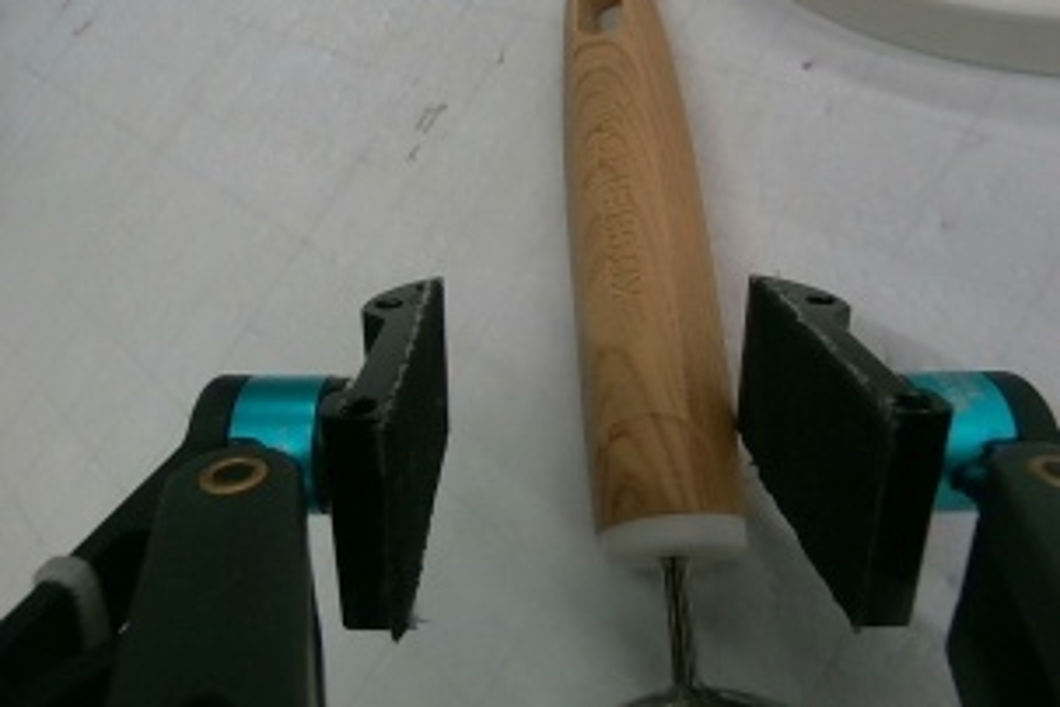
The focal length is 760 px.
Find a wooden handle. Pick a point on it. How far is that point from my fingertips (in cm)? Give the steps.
Where the fingertips would meet: pixel (576, 368), depth ≈ 11.2 cm
Wooden handle: pixel (655, 369), depth ≈ 11.1 cm
Forward = object depth - fingertip depth = 11.1 - 11.2 = -0.1 cm
Right of the fingertips ≈ 1.2 cm
Down from the fingertips ≈ 0.0 cm
Straight-line distance = sqrt(forward^2 + right^2 + down^2) = sqrt((-0.1)^2 + 1.2^2 + 0.0^2) = 1.2 cm
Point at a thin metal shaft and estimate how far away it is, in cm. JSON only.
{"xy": [673, 565], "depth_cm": 10.5}
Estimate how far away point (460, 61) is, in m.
0.177
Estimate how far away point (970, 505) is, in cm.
7.3
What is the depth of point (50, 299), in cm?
22.0
